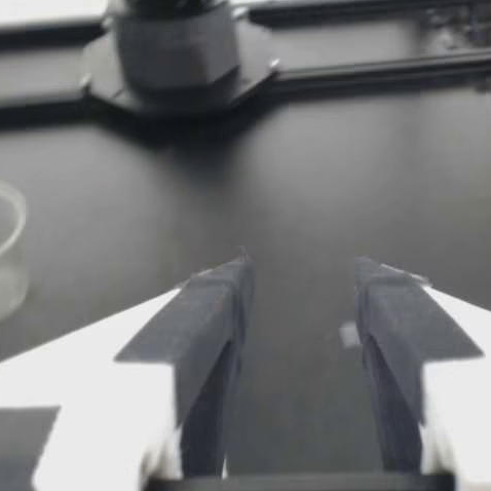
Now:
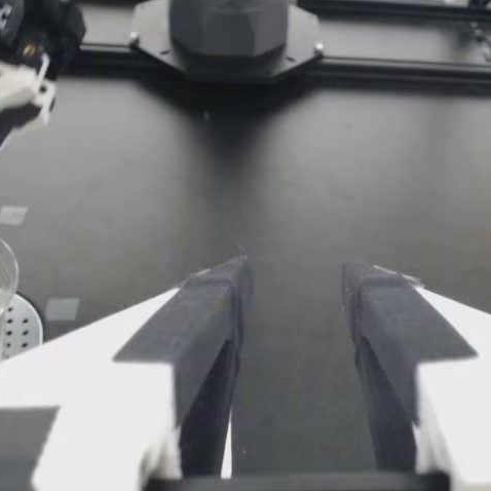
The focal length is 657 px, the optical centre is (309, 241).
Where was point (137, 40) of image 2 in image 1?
[88, 85]
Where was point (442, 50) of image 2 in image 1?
[402, 45]
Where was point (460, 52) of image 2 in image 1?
[420, 45]
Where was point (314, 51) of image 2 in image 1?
[270, 69]
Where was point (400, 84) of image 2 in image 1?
[362, 88]
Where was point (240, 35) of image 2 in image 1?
[192, 64]
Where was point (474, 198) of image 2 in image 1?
[451, 198]
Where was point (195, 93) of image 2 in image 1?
[155, 130]
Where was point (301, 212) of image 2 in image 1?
[277, 240]
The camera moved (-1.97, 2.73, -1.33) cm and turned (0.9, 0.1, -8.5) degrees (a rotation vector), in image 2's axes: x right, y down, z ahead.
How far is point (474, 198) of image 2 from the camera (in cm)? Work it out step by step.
In image 1: (451, 198)
Lens distortion: small
With the camera's turn undone = (451, 198) rotated by (-0.9, -0.1, 8.5) degrees = (454, 230)
Parallax in y = 230 - 198 = 32 px
Pixels from centre = 230 - 241 = -11 px
Depth = (focal length * move down - pixels from centre * move ahead) / parallax = (657 * 2.73 - (-11) * (-1.33)) / 32 = (1793.61 - 14.63) / 32 = 1778.98 / 32 = 55.6 cm
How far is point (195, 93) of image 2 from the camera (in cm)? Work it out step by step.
In image 1: (155, 130)
Lens distortion: small
With the camera's turn undone = (155, 130) rotated by (-0.9, -0.1, 8.5) degrees = (172, 119)
Parallax in y = 119 - 93 = 26 px
Pixels from centre = 119 - 241 = -122 px
Depth = (focal length * move down - pixels from centre * move ahead) / parallax = (657 * 2.73 - (-122) * (-1.33)) / 26 = (1793.61 - 162.26) / 26 = 1631.35 / 26 = 62.7 cm
